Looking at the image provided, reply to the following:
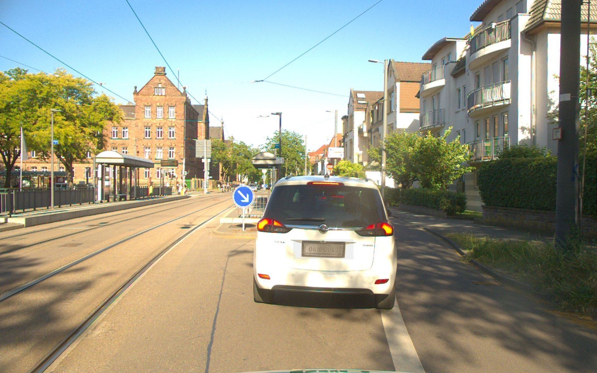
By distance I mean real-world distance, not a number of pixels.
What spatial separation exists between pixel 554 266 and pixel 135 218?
1880cm

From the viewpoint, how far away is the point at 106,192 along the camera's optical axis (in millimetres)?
30892

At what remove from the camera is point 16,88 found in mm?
51295

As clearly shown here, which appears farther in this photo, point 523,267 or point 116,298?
point 523,267

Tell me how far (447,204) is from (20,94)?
153 feet

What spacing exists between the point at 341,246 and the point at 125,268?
4.91m

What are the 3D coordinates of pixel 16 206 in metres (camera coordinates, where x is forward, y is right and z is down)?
(17.31, -9.90, 0.77)

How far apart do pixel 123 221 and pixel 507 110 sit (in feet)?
64.4

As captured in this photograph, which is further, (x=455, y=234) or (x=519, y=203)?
(x=519, y=203)

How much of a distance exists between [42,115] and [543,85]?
160 feet

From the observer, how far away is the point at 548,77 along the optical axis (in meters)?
23.8

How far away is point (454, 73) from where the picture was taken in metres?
33.9

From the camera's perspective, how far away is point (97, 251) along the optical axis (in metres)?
11.4

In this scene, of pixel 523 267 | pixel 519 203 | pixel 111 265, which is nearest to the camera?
pixel 523 267

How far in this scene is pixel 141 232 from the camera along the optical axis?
1587 cm

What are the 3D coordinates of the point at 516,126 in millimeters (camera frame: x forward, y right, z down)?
(25259, 10706, -2729)

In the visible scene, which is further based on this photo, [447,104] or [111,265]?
[447,104]

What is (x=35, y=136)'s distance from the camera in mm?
49430

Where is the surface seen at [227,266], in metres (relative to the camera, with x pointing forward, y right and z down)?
(9.18, -1.40, 1.45)

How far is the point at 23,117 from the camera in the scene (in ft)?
171

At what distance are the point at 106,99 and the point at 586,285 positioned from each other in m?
56.4

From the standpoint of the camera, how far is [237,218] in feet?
58.0

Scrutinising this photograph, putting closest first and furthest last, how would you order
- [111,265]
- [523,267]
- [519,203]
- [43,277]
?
[43,277] → [523,267] → [111,265] → [519,203]
